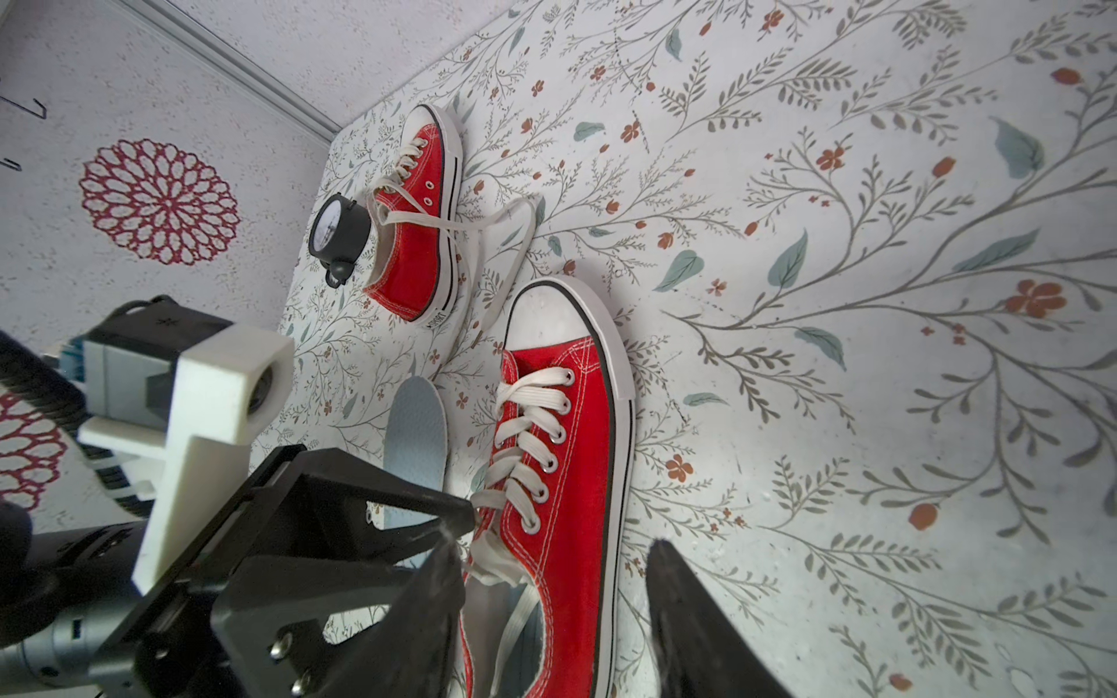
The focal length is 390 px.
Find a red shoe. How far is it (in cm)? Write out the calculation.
Location: (548, 502)
Edge pixels: (484, 484), (624, 496)
Apparent size = √((624 − 484)² + (496 − 484)²) = 141 px
Physical size ≈ 7.9 cm
Distance from the camera = focal length × physical size ÷ apparent size = 390 × 7.9 ÷ 141 = 21.9 cm
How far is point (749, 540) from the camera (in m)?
0.195
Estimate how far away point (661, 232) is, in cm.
26.9
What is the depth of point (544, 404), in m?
0.223
